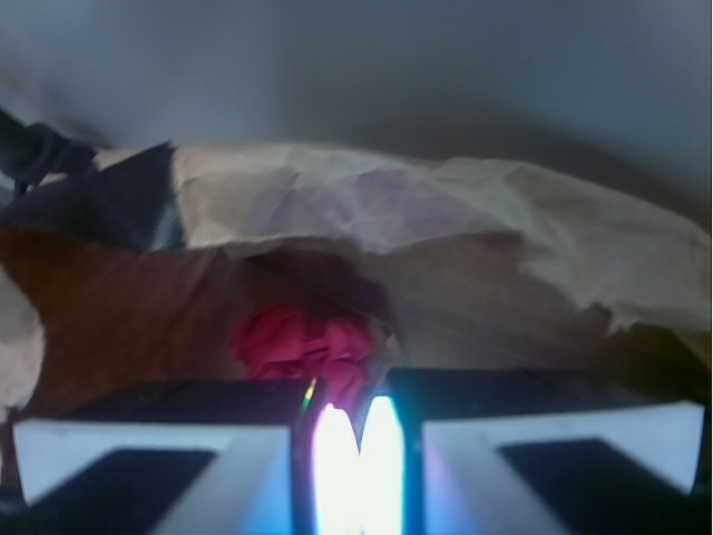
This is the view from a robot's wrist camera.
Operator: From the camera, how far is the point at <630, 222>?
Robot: 6.8 cm
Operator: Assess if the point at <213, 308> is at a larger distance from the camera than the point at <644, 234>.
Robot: Yes
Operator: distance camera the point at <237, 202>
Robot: 7.6 cm
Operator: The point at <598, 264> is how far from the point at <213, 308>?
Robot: 17.0 cm
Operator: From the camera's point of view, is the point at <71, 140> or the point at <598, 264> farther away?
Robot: The point at <71, 140>
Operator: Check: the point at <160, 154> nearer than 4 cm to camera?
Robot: No
